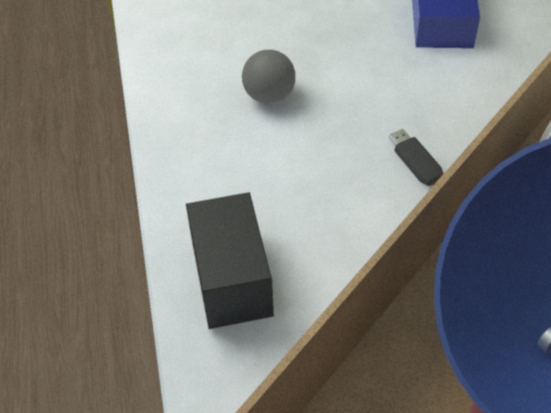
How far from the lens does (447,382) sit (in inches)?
19.56

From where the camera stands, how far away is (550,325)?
0.47 meters

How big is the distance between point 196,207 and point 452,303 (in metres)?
0.17

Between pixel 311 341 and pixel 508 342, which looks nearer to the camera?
pixel 311 341

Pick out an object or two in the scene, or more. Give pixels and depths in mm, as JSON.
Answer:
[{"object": "plug", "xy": [416, 157], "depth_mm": 595}]

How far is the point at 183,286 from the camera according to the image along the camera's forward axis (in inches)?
21.48

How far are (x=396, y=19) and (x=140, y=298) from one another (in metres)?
0.92

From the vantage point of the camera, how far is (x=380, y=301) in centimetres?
50.7

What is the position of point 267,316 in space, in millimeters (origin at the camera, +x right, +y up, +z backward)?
(-5, -67, -527)

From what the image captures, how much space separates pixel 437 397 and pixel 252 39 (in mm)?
332

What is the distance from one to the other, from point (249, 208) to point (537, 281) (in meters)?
0.17

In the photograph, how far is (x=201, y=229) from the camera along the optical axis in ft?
1.71

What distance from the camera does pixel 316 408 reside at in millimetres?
489

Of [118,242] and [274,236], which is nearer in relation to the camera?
[274,236]

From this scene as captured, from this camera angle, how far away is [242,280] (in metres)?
0.50

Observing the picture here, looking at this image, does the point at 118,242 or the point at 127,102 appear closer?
the point at 127,102

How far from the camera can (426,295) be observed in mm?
534

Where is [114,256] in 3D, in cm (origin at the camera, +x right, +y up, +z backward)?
(-28.8, -9.0, -155.6)
